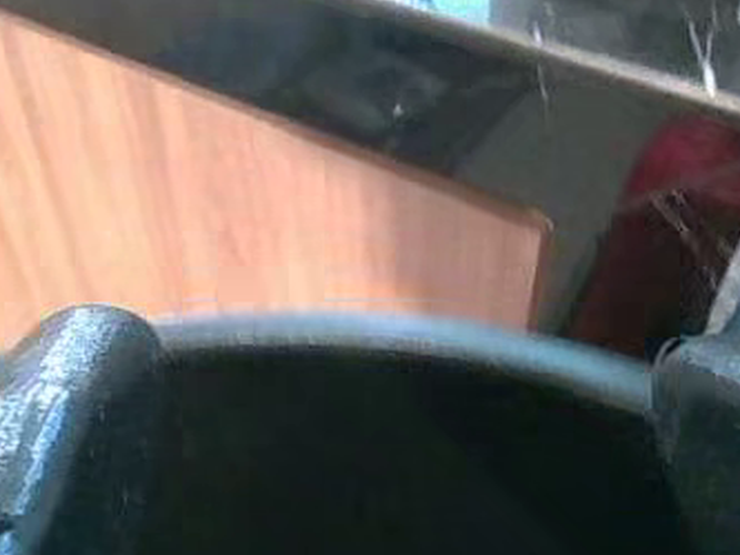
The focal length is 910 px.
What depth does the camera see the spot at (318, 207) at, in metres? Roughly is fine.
0.59
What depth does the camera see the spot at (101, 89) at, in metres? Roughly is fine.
0.67
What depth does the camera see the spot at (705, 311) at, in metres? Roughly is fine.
0.44
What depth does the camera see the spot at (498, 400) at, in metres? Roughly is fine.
0.17
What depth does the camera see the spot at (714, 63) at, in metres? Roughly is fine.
0.39
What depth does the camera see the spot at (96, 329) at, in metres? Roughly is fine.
0.09
